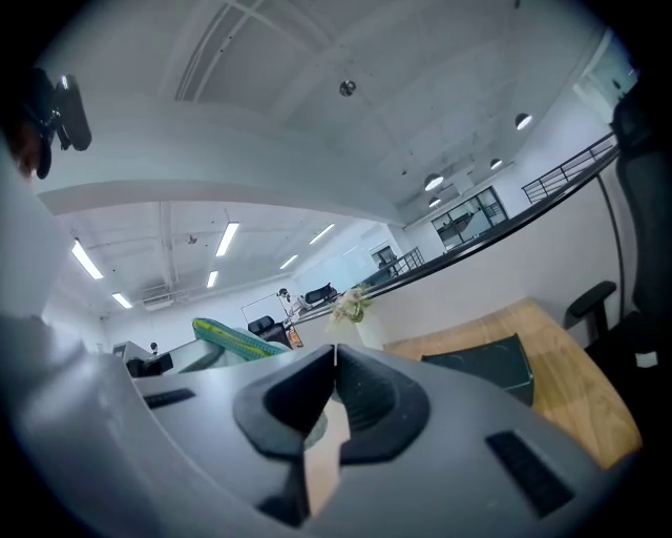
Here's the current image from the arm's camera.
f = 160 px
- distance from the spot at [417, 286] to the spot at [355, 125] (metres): 3.2
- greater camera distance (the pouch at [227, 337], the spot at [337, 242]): spot at [337, 242]
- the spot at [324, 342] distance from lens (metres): 0.9
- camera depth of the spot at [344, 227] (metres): 5.4
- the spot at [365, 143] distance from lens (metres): 2.9
